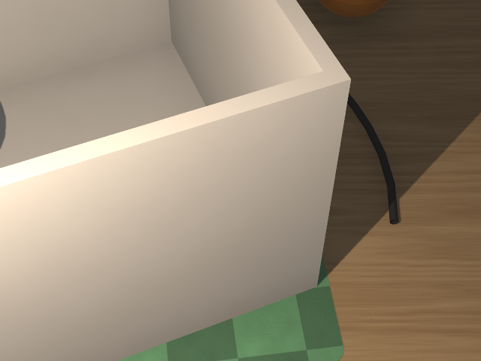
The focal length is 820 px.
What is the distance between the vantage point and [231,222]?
0.500 metres

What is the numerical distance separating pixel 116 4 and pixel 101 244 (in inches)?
12.36

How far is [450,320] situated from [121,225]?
273 millimetres

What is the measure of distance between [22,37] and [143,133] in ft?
1.081

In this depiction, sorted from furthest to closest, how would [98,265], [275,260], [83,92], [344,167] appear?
[83,92], [344,167], [275,260], [98,265]

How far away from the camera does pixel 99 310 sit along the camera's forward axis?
51.7 cm

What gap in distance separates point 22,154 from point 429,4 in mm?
419

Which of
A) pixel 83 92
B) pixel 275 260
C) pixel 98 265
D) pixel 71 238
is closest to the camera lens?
pixel 71 238

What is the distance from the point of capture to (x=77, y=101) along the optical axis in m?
0.724

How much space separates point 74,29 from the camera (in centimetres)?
71.5

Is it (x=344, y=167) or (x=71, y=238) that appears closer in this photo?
(x=71, y=238)

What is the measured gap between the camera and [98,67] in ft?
2.459

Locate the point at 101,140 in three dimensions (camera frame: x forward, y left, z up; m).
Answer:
(0.413, 0.070, 0.020)

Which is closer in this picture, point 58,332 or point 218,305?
point 58,332

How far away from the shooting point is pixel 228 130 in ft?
1.417

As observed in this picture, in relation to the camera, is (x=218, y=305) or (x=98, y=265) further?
(x=218, y=305)

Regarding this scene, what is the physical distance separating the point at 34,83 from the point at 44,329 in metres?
0.298

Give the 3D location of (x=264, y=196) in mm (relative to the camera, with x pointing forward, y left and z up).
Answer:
(494, -15, -10)

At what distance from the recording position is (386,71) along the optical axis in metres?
0.754

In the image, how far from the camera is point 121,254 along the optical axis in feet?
1.572

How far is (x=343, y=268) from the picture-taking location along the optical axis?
0.625m

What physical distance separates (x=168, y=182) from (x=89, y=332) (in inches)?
5.66

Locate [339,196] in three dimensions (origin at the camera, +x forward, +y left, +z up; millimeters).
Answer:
(667, -80, -13)
